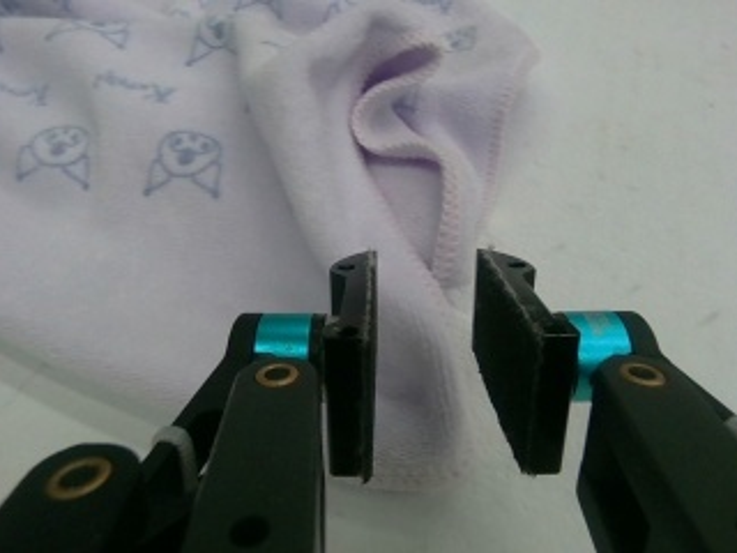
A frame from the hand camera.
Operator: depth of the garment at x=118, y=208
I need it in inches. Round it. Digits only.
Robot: 7
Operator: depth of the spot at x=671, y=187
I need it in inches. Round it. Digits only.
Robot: 7
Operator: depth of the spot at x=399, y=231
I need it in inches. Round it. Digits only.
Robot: 6
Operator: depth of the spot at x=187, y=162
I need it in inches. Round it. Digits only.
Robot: 7
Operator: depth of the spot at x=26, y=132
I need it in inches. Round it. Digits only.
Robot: 7
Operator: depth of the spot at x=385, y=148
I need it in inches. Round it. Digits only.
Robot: 7
